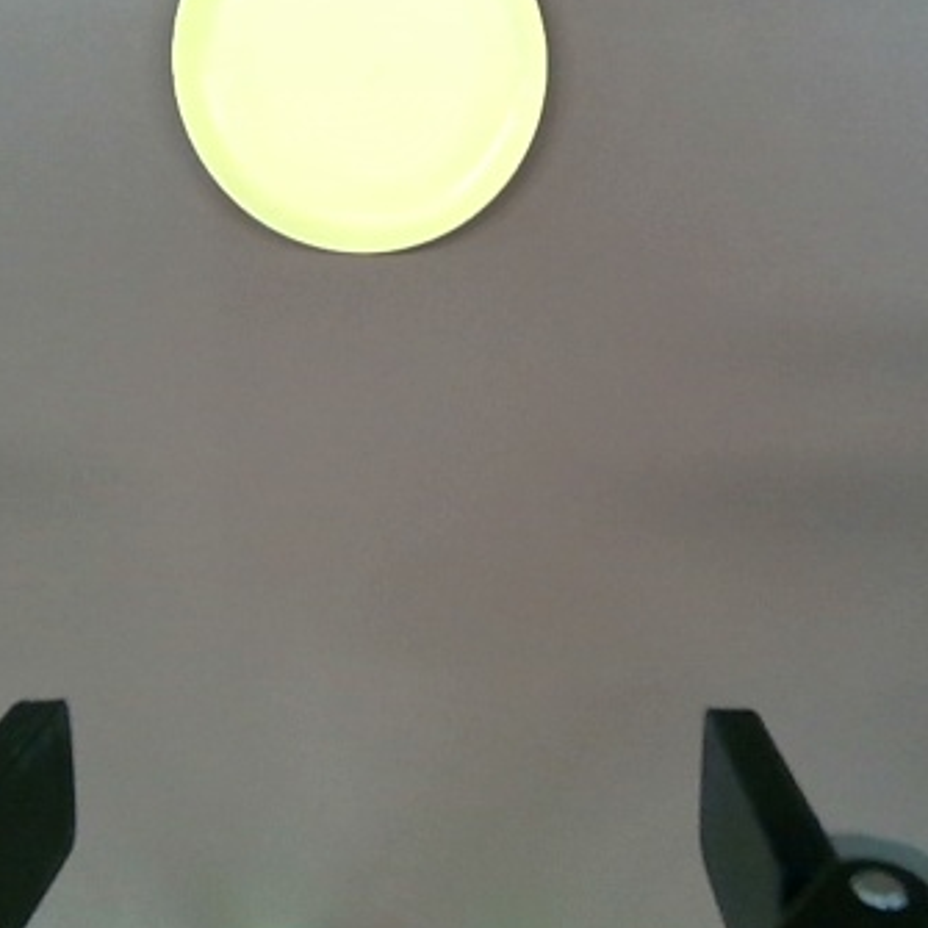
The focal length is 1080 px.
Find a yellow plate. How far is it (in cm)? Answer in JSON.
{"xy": [361, 59], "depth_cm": 54.5}
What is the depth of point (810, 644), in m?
0.621
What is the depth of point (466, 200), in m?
0.552
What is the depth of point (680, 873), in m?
0.657
